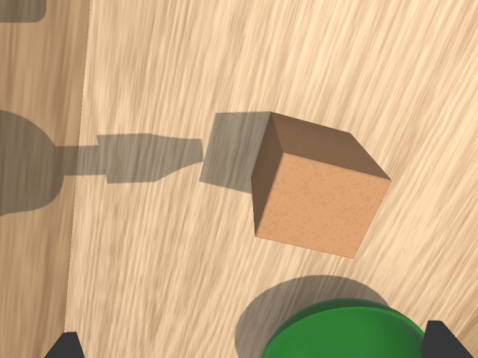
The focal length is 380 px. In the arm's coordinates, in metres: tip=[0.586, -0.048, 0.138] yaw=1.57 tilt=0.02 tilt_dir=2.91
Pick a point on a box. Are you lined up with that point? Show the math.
Box: pixel (314, 186)
Where the gripper would land: (244, 145)
Offset right in the picture: about 0.036 m
Offset up in the picture: about 0.006 m (measured in the arm's xy plane; from this camera angle, the point appears below the landing spot)
Picture right, in the arm's axes = (cos(yaw), sin(yaw)) = (cos(1.57), sin(1.57)) = (0.001, 1.000)
Picture up, in the arm's axes = (-sin(yaw), cos(yaw)) = (-1.000, 0.001)
Move = offset right * picture right + offset up * picture up = 0.036 * (0.001, 1.000) + 0.006 * (-1.000, 0.001) = (-0.006, 0.036) m
Goal = tip + move = (0.586, -0.048) + (-0.006, 0.036) = (0.580, -0.012) m
Length of the move = sqrt((-0.006)^2 + 0.036^2) = 0.036 m
Lined up (within 0.02 m)? 0.036 >= 0.02, so no
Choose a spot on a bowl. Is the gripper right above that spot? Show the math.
Bowl: pixel (344, 348)
Where the gripper would land: (244, 145)
Offset right in the picture: about 0.090 m
Offset up in the picture: about -0.207 m
Picture right, in the arm's axes = (cos(yaw), sin(yaw)) = (cos(1.57), sin(1.57)) = (0.001, 1.000)
Picture up, in the arm's axes = (-sin(yaw), cos(yaw)) = (-1.000, 0.001)
Move = offset right * picture right + offset up * picture up = 0.090 * (0.001, 1.000) + (-0.207) * (-1.000, 0.001) = (0.207, 0.090) m
Goal = tip + move = (0.586, -0.048) + (0.207, 0.090) = (0.793, 0.042) m
Length of the move = sqrt(0.207^2 + 0.090^2) = 0.226 m
Lined up (within 0.02 m)? 0.226 >= 0.02, so no
